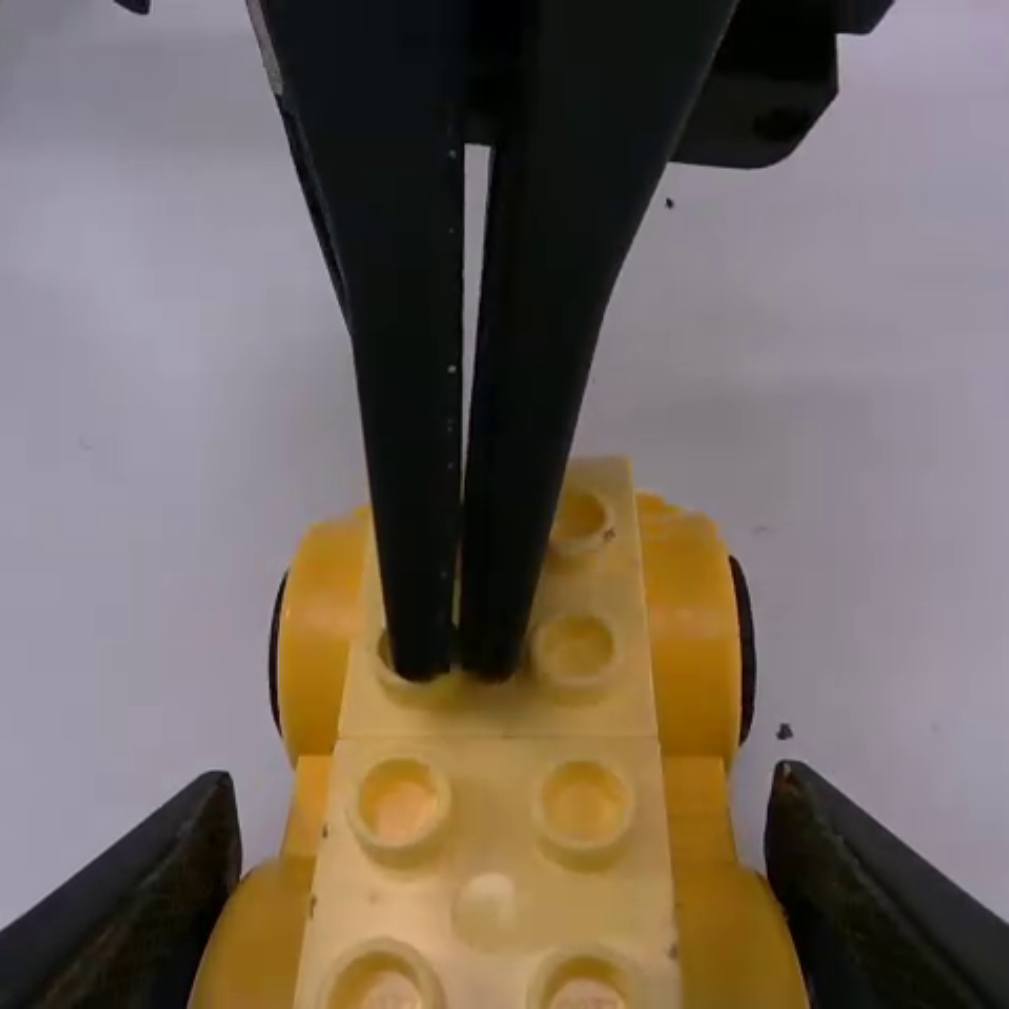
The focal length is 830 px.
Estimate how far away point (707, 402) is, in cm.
16.5
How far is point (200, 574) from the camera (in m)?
0.145
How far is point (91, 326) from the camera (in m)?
0.195
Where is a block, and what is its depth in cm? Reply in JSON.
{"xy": [495, 871], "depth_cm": 7.0}
